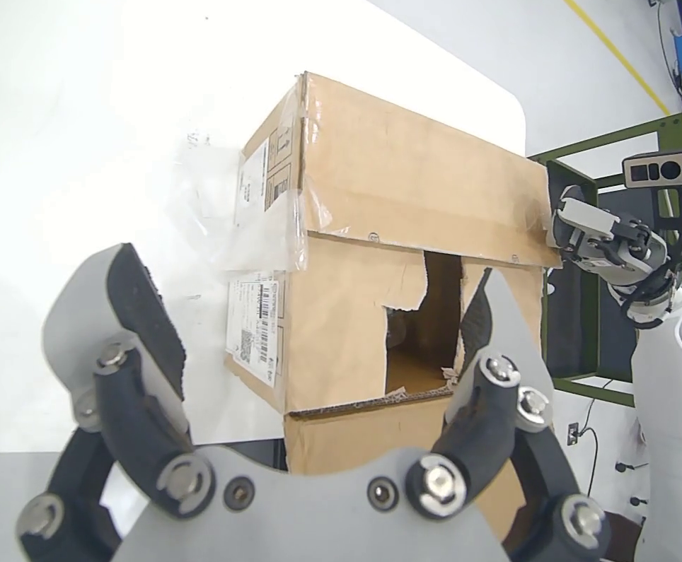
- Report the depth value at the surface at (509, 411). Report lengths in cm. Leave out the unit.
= 8
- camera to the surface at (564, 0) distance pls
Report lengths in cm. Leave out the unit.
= 211
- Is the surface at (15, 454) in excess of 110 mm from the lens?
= yep
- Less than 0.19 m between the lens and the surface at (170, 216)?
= nope
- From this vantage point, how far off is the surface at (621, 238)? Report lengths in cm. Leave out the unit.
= 32
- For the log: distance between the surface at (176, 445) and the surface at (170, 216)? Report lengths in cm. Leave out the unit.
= 31
